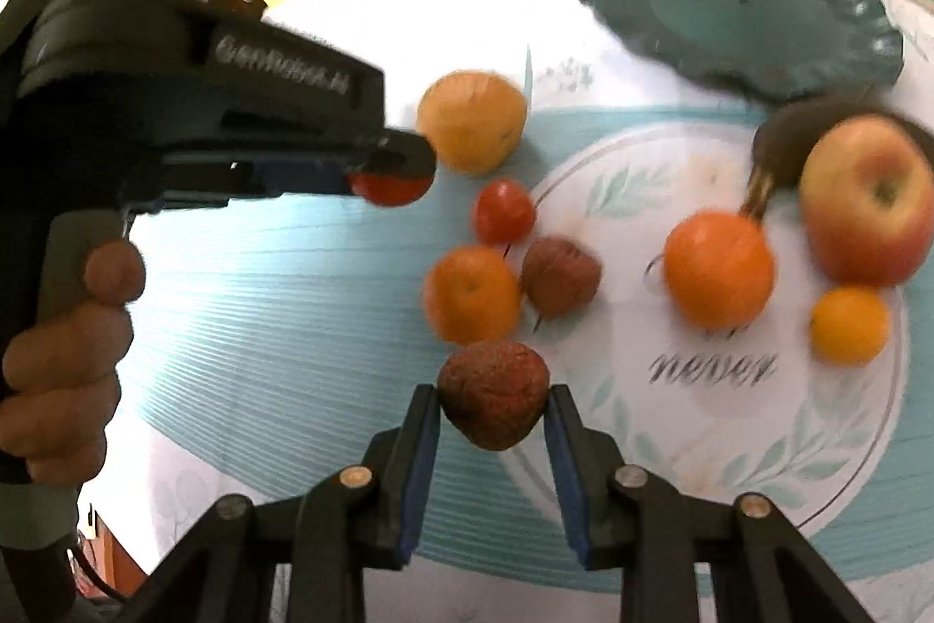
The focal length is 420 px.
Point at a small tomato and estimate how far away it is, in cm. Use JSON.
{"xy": [504, 210], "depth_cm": 18.1}
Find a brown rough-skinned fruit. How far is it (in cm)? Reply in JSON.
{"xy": [493, 401], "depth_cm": 10.9}
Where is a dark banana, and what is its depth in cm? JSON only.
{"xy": [786, 143], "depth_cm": 14.8}
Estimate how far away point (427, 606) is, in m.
0.145
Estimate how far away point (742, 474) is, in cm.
13.1
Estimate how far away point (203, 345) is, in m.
0.244
